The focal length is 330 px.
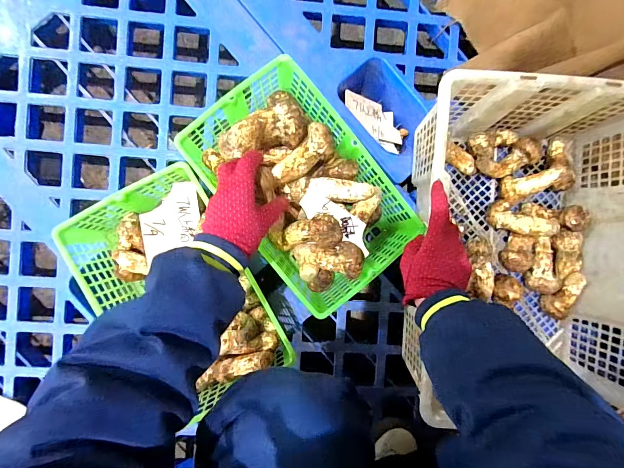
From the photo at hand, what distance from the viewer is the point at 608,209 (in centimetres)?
51.4

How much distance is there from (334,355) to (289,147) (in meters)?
0.368

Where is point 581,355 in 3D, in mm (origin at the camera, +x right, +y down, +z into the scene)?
(459, 207, 564)

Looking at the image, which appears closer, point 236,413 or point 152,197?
point 236,413

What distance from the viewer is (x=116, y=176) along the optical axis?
1.874 ft

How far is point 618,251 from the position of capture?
0.509m

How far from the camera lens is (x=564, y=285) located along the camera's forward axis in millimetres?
562

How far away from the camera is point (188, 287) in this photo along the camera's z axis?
301 mm

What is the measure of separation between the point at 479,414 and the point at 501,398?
2.3cm

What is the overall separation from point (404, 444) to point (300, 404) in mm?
356

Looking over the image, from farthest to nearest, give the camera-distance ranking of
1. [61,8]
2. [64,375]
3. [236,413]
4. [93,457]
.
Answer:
[61,8] → [236,413] → [64,375] → [93,457]

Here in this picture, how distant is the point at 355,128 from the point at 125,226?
414mm

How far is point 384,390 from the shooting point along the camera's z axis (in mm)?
601

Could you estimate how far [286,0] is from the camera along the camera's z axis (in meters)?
0.572

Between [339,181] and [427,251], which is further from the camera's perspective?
[339,181]

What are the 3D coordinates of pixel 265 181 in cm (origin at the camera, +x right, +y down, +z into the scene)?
(-6.0, -6.8, 42.8)

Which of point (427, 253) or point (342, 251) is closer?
point (427, 253)

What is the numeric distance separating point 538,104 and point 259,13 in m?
0.469

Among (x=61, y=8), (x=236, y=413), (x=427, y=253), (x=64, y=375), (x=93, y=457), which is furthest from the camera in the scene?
(x=61, y=8)

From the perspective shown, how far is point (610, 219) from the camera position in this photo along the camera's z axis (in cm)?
51.5

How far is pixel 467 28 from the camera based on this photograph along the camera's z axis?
22.49 inches

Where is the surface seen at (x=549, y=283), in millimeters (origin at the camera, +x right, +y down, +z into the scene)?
(403, 83, 563)

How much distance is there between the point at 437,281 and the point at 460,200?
0.845ft
